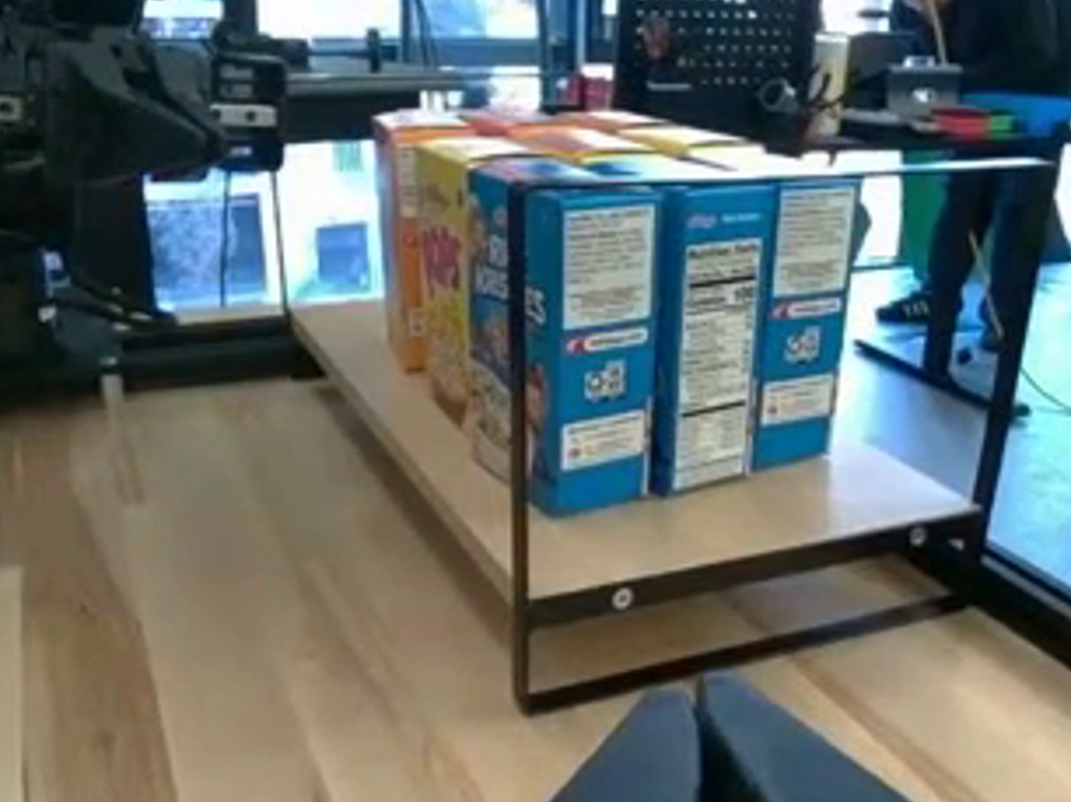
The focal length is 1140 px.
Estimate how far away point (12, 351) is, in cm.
66.2
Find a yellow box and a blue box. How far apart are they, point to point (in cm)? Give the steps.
Yellow box: pixel (449, 155), depth ≈ 47.7 cm
Blue box: pixel (806, 299), depth ≈ 46.2 cm
Difference in the image plane ≈ 16.0 cm
Depth difference = 47.7 − 46.2 = 1.5 cm
Distance = √(difference in the image plane² + depth difference²) = √(16.0² + 1.5²) = 16.1 cm
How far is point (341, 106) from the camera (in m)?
1.128
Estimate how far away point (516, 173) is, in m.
0.422
